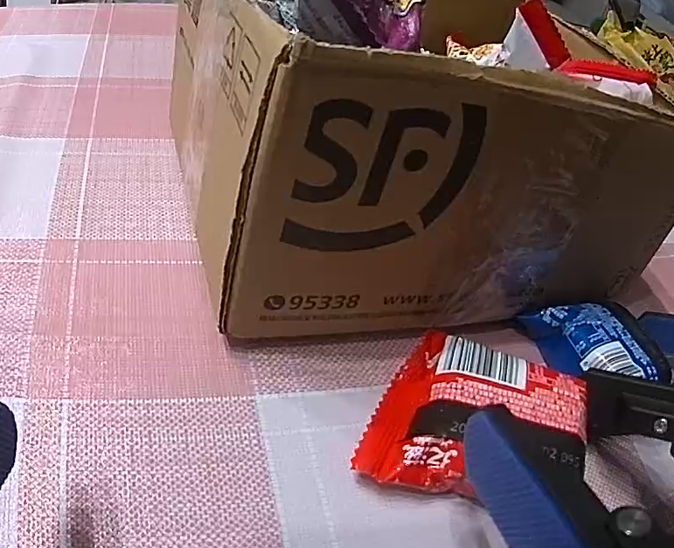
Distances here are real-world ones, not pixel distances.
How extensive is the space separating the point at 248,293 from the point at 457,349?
0.260 feet

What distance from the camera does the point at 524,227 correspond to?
0.683 feet

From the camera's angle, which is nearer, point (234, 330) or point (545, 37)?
point (234, 330)

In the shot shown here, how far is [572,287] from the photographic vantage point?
0.844 ft

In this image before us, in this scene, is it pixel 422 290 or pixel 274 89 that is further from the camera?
pixel 422 290

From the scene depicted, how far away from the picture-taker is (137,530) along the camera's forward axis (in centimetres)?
15.3

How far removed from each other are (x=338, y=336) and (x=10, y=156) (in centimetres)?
21.2

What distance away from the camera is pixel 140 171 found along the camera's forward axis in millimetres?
284

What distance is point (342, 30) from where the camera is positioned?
0.626 ft

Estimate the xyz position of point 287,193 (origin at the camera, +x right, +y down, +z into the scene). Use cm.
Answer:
(-1.5, -2.4, 16.2)

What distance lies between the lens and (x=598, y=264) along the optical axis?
24.9cm

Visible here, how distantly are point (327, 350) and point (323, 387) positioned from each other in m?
0.019

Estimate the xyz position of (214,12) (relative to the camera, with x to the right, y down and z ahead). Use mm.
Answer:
(-46, -104, 193)

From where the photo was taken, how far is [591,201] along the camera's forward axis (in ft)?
0.688

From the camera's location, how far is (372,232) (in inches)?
7.29

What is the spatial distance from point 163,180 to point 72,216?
0.058m

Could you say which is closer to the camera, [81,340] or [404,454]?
[404,454]
